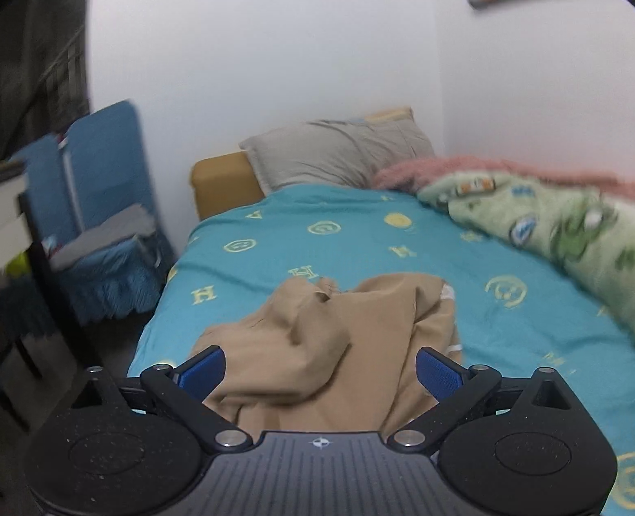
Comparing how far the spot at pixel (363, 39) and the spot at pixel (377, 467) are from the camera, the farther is the spot at pixel (363, 39).
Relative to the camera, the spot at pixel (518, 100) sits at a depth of 76 centimeters.
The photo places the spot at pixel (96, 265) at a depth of 74 centimeters.
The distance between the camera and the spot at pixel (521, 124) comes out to 79 centimeters.
